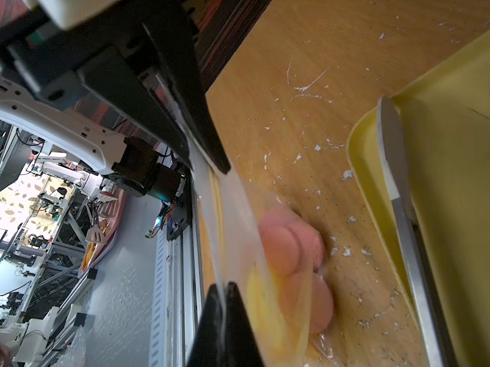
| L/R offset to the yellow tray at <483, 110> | 18 cm to the right |
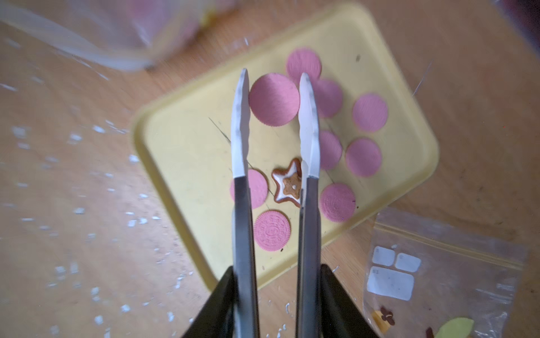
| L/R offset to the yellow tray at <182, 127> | 11 cm to the left |
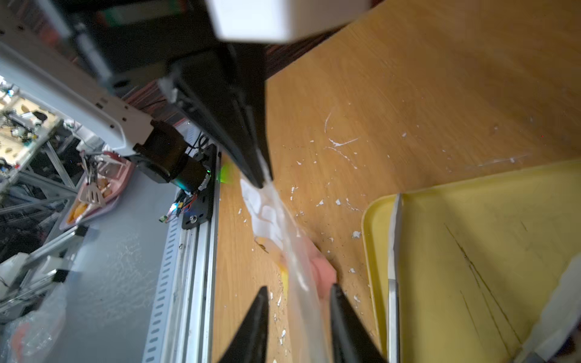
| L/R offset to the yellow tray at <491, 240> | 18 cm to the right |
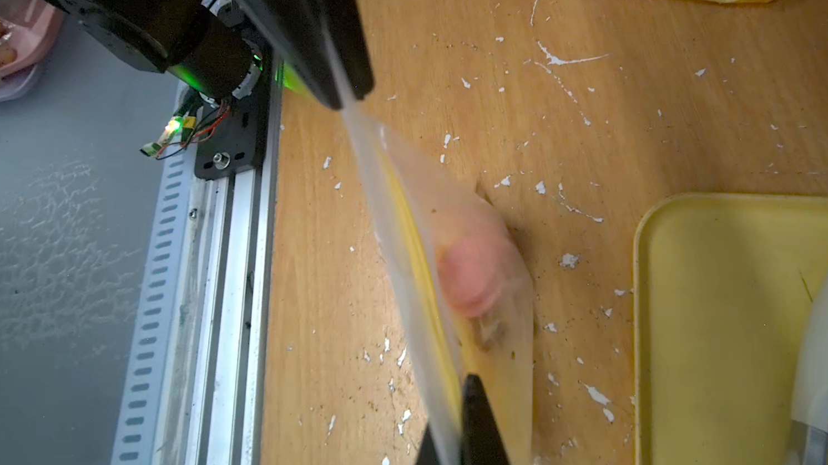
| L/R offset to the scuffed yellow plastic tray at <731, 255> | 16 cm to the right |
